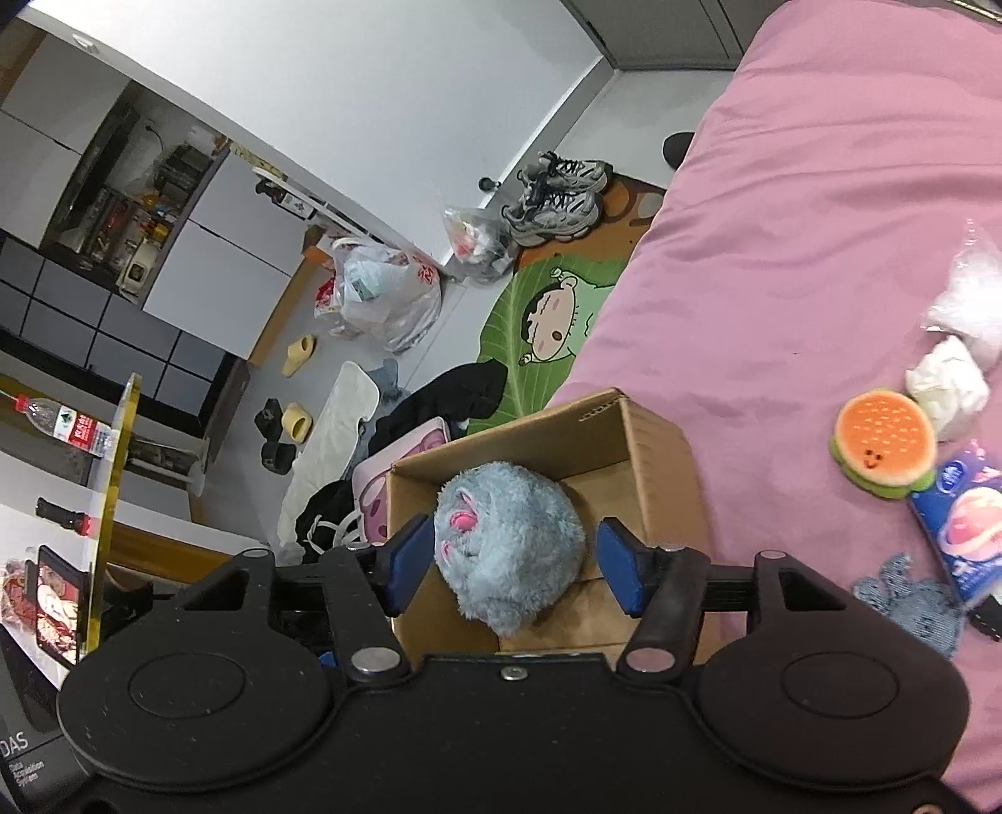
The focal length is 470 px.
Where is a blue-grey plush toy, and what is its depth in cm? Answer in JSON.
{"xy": [520, 551], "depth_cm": 23.3}
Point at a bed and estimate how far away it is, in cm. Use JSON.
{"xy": [783, 207], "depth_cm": 25.4}
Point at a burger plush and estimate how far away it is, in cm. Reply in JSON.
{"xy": [887, 442], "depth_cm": 16.7}
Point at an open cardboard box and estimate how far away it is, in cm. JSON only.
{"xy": [652, 439], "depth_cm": 20.6}
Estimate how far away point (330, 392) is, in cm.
149.1
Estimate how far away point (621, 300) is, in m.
0.325
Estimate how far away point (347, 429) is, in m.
1.317
